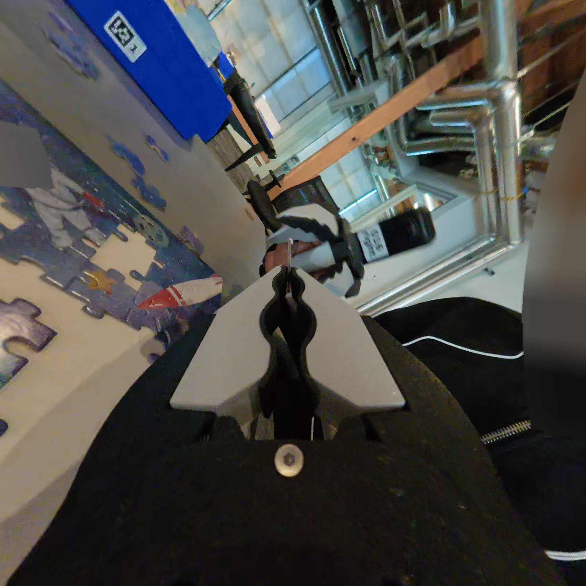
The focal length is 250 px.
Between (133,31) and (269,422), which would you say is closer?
(269,422)

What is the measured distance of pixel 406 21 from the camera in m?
3.235

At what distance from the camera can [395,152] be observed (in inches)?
157.21

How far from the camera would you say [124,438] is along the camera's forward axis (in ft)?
0.188

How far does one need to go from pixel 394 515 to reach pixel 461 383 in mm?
259

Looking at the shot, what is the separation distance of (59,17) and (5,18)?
11.7 centimetres

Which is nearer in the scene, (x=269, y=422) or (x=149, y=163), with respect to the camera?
(x=269, y=422)

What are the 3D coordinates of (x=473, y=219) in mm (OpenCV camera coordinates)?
(2133, -867, 2905)

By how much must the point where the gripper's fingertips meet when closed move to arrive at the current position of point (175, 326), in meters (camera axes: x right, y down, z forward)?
(-0.086, 0.039, 0.028)

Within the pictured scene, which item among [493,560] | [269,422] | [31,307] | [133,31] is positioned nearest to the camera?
[493,560]

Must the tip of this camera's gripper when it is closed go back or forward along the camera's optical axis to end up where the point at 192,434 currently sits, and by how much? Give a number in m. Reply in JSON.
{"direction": "back", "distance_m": 0.094}

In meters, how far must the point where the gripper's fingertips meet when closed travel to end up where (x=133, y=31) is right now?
0.434

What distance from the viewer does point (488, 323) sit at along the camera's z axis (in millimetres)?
301

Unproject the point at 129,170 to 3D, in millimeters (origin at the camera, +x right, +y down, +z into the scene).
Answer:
(-156, -117, 234)

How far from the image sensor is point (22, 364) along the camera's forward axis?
3.81 inches

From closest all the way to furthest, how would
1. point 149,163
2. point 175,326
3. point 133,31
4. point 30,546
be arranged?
point 30,546 < point 175,326 < point 149,163 < point 133,31

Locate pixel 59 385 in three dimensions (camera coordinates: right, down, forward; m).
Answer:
(-0.098, 0.039, 0.104)

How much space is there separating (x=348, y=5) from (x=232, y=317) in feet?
19.063

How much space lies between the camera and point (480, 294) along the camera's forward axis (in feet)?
8.960

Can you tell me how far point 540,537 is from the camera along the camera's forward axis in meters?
0.158

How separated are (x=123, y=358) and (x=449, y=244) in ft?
11.881

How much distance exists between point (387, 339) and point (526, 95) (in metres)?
3.680

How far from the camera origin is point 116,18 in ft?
1.043

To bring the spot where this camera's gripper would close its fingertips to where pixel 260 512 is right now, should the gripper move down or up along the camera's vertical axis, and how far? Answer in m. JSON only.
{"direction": "down", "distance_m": 0.053}

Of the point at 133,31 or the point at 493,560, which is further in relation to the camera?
the point at 133,31

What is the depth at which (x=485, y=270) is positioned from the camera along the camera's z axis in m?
2.849

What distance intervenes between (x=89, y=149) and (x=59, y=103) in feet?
0.139
